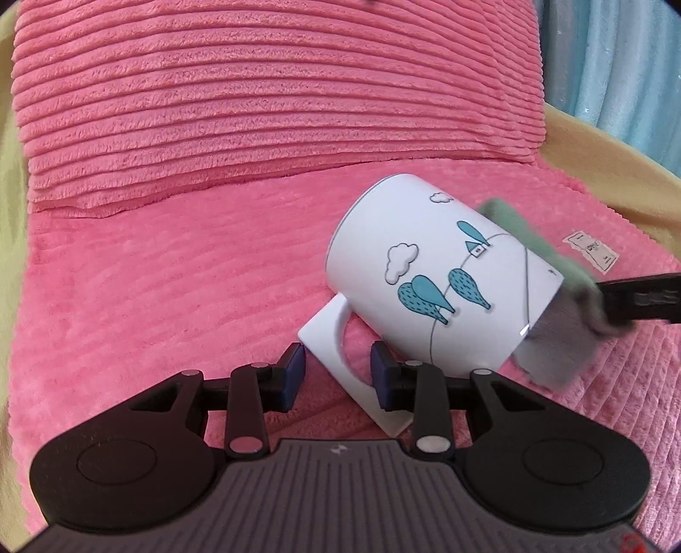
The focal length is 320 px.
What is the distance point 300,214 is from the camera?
279 mm

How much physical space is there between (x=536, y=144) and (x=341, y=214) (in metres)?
0.60

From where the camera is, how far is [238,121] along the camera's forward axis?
0.904ft

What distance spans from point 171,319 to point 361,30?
0.34m

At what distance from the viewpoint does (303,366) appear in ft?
0.46

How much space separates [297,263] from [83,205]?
0.24 metres

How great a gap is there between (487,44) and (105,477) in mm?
624

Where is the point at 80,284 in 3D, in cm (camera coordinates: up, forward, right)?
(-0.1, 18.9, -20.9)

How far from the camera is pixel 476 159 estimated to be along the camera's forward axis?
0.49m

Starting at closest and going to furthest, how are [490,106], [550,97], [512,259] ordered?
[512,259]
[490,106]
[550,97]

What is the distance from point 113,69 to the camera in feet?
0.59

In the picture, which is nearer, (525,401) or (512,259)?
(525,401)

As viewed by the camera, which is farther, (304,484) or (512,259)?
(512,259)

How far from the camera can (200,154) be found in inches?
10.88

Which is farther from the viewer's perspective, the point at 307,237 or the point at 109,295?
the point at 307,237

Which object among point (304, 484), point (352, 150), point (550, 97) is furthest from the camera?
point (550, 97)

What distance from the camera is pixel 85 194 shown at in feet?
0.76

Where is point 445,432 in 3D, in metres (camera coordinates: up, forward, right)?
(-0.035, 0.066, 0.024)

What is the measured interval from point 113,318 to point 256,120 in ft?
0.75

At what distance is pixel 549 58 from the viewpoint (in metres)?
0.60

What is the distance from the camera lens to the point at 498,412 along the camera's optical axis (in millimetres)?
70

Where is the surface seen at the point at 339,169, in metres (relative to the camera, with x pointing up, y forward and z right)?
(0.137, 0.365, -0.004)

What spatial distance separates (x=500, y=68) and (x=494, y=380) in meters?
0.59
